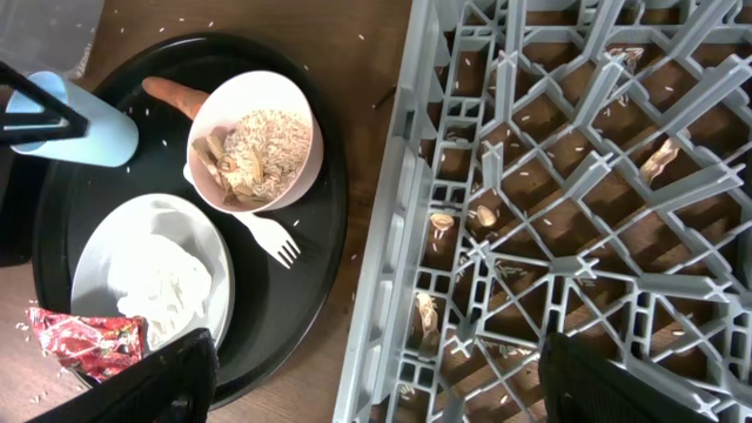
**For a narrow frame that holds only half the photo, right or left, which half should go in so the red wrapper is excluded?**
right

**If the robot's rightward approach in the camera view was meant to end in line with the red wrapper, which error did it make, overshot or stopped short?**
overshot

